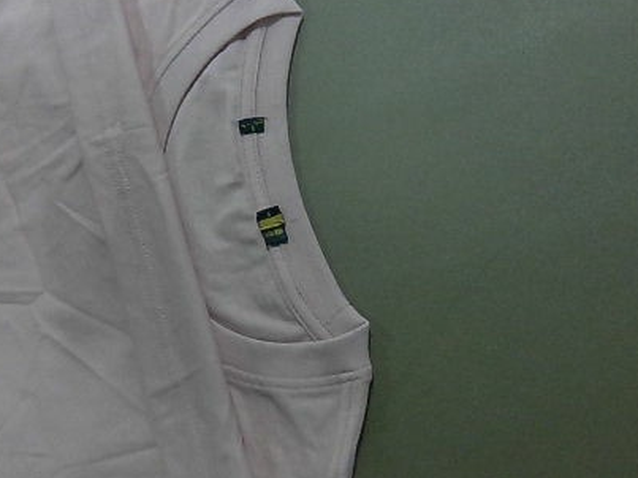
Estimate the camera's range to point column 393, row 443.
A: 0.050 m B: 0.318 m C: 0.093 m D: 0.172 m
B
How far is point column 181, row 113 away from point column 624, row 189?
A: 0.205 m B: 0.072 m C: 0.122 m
A
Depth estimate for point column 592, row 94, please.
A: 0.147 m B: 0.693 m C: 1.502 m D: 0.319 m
D
